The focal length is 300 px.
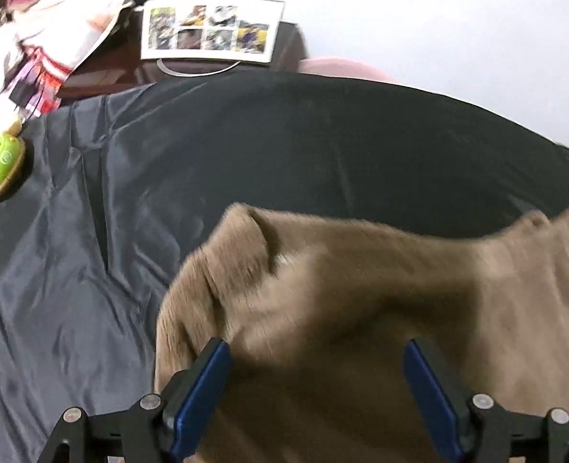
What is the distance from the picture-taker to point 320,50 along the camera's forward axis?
2.548 feet

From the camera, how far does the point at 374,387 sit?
0.128 m

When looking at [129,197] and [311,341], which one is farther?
[129,197]

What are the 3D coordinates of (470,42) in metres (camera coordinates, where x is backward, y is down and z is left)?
(-0.613, -0.597, -0.528)

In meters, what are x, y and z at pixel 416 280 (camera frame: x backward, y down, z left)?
(-0.153, 0.027, -0.075)

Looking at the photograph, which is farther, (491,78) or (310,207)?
(491,78)

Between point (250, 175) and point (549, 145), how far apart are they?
2.034 feet

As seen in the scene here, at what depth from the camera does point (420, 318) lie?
0.493ft

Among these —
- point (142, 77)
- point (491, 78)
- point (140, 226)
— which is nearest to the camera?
point (140, 226)

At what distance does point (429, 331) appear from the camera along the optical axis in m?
0.148

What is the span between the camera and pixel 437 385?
7.2 centimetres

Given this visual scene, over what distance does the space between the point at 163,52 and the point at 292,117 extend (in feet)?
1.616

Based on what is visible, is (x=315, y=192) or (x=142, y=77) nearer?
(x=315, y=192)

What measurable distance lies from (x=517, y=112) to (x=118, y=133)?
1159 mm

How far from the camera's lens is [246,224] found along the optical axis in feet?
0.496

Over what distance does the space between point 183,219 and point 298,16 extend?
79.6cm

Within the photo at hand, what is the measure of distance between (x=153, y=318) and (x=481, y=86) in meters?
1.069

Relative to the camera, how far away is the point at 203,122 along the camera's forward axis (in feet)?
0.784

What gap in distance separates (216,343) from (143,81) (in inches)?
25.22

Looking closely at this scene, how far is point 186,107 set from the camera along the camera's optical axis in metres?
0.245

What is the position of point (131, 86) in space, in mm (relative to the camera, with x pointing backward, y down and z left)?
(-527, -328, 342)

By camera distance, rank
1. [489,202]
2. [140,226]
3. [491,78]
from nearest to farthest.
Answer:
[140,226] < [489,202] < [491,78]

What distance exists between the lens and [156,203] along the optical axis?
7.89 inches
